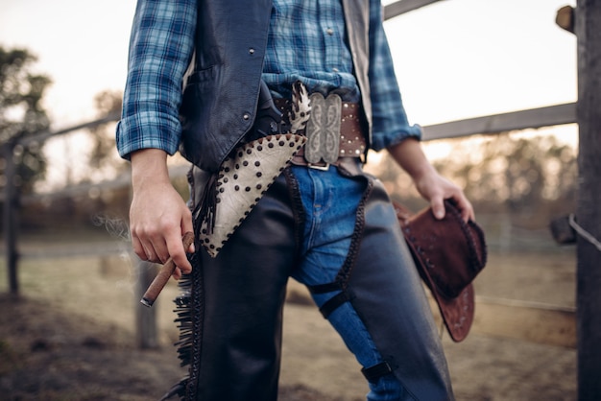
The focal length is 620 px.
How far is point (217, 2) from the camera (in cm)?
95.2
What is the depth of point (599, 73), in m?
1.25
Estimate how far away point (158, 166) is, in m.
0.91
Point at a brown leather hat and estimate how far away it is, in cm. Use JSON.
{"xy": [446, 261], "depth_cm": 116.2}
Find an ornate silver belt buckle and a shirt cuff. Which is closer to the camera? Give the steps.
Ornate silver belt buckle: at (323, 130), depth ≈ 101.0 cm
Shirt cuff: at (148, 133), depth ≈ 90.6 cm
Compare the depths: 90.6 < 101.0
Closer: shirt cuff
